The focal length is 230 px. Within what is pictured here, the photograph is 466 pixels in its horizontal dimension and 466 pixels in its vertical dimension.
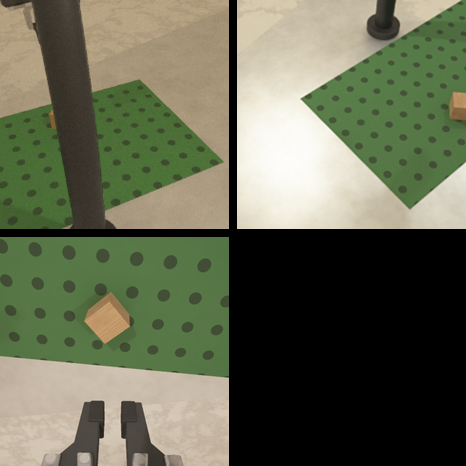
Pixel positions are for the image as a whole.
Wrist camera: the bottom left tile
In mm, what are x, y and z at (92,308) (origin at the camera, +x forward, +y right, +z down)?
(338, -31, -62)

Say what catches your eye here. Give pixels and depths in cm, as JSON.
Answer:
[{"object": "cube", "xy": [107, 318], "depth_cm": 31.1}]

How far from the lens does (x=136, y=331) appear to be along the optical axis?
1.209 ft

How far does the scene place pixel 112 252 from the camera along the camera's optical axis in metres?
0.311

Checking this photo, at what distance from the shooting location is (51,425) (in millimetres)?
1430

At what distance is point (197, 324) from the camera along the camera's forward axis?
1.177ft

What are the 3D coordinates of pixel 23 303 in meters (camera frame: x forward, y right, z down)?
(0.351, -0.137, -0.072)

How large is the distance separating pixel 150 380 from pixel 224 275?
201mm

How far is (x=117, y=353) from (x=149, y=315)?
0.272 ft

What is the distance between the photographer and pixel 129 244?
0.305 m

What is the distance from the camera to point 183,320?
0.356 meters

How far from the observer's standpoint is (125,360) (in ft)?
1.301

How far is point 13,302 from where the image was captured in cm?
35.0

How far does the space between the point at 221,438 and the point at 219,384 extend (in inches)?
47.95
